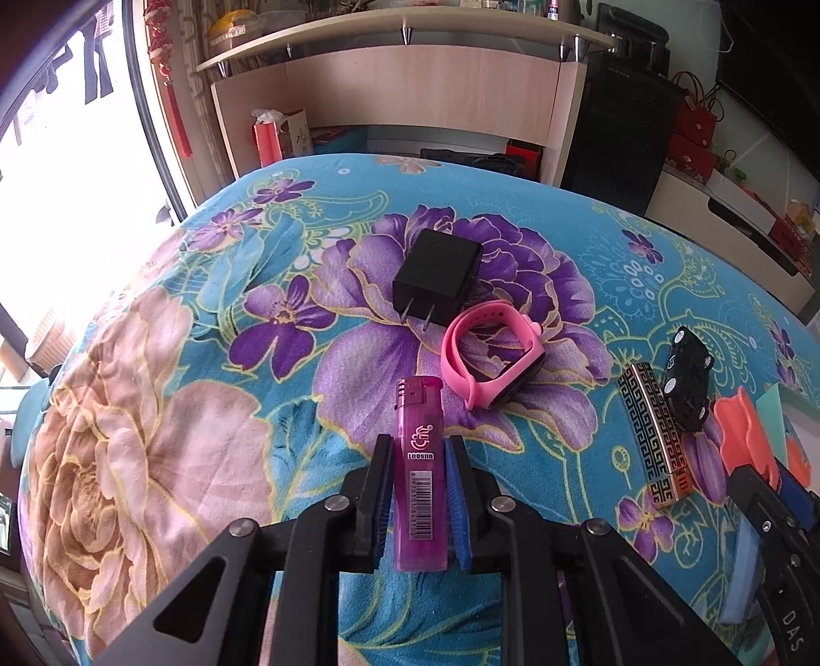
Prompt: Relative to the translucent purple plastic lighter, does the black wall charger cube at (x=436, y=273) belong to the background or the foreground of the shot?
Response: the background

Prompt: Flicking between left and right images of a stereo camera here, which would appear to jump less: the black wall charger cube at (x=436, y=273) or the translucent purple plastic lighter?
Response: the black wall charger cube

